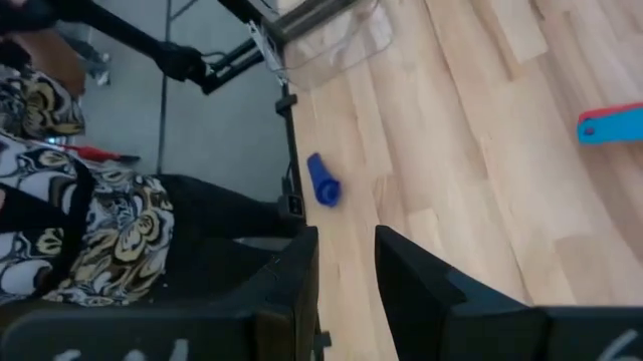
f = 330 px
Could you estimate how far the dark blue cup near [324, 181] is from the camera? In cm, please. Approx. 62.2 cm
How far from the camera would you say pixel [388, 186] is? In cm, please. Approx. 57.5 cm
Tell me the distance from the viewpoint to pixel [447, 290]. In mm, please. Approx. 65 mm
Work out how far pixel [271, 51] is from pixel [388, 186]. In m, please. Approx. 0.416 m
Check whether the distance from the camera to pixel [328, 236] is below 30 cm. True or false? False
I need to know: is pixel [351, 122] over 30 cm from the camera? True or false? True
